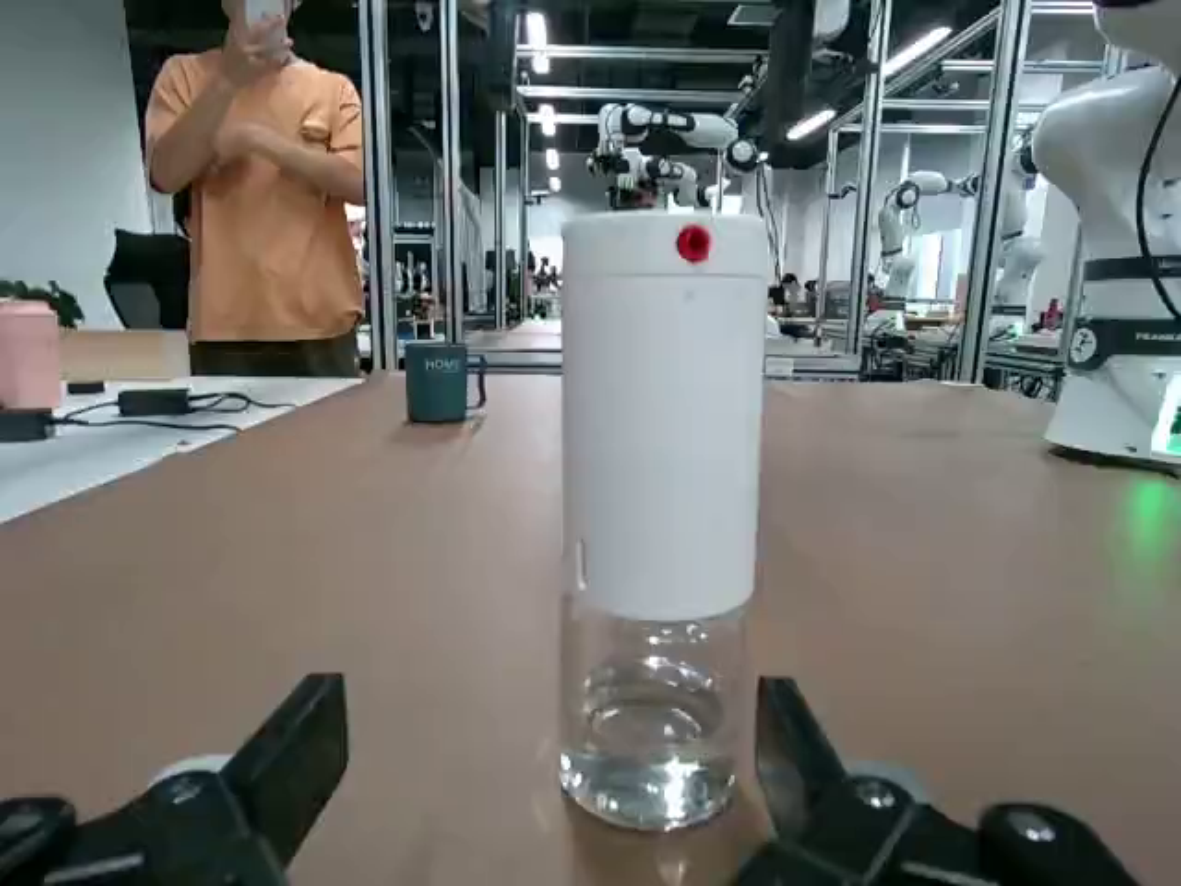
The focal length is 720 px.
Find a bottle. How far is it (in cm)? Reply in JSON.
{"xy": [667, 290], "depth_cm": 18.4}
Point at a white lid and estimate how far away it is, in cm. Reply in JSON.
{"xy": [609, 244], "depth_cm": 18.6}
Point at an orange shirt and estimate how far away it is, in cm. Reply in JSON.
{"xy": [277, 277], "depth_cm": 157.4}
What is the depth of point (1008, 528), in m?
0.532
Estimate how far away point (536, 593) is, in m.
0.404
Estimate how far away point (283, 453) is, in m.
0.744
